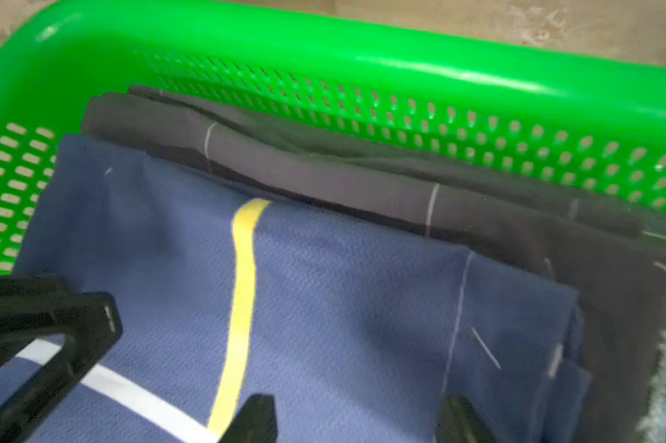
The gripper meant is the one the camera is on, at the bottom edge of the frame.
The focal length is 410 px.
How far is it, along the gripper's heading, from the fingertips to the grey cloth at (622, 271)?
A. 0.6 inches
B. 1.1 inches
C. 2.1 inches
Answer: B. 1.1 inches
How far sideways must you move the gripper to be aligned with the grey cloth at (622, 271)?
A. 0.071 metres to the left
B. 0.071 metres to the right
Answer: B. 0.071 metres to the right
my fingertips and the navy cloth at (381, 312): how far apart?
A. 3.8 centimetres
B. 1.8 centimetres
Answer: A. 3.8 centimetres
